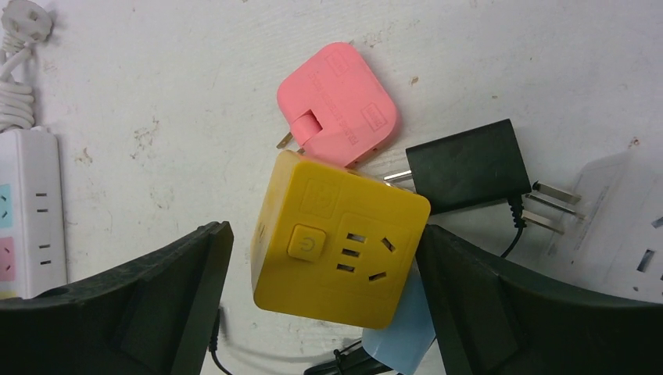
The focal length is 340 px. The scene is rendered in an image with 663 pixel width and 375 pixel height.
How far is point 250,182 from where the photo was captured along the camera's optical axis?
0.225 m

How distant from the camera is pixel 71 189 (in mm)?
287

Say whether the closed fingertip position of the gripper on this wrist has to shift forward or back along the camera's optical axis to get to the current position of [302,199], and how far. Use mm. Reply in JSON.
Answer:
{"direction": "back", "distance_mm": 28}

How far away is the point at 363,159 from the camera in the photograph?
0.642 feet

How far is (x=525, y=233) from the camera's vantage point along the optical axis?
16.8cm

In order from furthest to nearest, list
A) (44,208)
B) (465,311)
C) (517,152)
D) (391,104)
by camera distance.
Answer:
1. (44,208)
2. (391,104)
3. (517,152)
4. (465,311)

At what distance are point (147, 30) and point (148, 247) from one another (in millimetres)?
167

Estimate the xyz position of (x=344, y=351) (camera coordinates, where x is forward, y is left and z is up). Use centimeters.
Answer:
(19.2, -0.9, -9.3)

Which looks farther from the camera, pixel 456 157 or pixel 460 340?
pixel 456 157

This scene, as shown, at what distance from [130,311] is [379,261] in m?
0.084

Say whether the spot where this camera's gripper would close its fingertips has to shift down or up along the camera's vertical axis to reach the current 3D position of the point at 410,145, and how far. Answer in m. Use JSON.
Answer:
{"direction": "up", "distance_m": 0.041}

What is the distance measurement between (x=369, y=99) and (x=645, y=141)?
0.421ft

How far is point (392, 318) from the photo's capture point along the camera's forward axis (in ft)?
0.485

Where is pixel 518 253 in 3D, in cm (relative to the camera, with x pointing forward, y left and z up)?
(16.8, -9.5, -3.3)

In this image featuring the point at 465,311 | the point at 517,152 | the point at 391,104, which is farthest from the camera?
the point at 391,104

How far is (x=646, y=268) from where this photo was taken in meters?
0.106

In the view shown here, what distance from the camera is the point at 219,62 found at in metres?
0.237

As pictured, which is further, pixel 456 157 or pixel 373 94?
pixel 373 94

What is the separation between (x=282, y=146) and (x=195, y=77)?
0.090 metres

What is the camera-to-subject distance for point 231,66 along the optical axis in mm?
233

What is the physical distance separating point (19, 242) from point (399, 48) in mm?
313

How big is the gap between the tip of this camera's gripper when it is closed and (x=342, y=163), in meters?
0.050

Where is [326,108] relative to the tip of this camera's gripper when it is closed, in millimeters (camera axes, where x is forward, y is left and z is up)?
(40, -2, 62)

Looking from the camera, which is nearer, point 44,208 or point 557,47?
point 557,47

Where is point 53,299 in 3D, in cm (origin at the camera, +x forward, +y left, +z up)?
(6.4, 5.3, -2.2)

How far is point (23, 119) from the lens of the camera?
0.295m

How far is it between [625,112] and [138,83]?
309 mm
